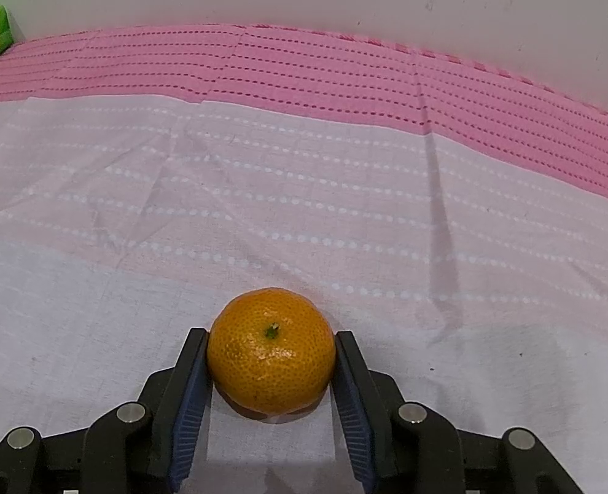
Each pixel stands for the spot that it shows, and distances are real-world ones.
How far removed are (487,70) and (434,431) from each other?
33.5cm

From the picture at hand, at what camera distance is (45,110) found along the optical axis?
0.21 metres

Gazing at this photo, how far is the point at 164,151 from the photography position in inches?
7.37

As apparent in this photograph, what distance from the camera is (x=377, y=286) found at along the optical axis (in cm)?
14.6

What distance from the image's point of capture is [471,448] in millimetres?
71

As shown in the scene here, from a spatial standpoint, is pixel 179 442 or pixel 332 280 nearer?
pixel 179 442

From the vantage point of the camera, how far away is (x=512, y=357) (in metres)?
0.13

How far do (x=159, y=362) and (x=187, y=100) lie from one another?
172 millimetres

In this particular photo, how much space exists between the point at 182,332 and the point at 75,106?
195 mm

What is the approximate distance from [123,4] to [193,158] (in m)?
0.26

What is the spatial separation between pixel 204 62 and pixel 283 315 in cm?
23.2

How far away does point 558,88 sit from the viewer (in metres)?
0.30

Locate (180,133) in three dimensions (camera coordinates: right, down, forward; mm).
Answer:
(-69, -65, 199)

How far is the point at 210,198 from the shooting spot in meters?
0.17

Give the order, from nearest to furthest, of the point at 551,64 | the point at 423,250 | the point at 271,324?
the point at 271,324, the point at 423,250, the point at 551,64

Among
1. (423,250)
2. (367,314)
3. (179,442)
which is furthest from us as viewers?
(423,250)

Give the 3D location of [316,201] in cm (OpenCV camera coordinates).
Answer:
(0.6, -2.1, 17.3)

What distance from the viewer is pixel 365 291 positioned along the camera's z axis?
0.14 metres

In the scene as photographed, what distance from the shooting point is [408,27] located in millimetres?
294

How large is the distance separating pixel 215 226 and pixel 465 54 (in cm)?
29.6

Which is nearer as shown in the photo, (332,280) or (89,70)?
(332,280)

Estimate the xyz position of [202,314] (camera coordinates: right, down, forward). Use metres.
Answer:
(-0.036, 0.024, 0.131)
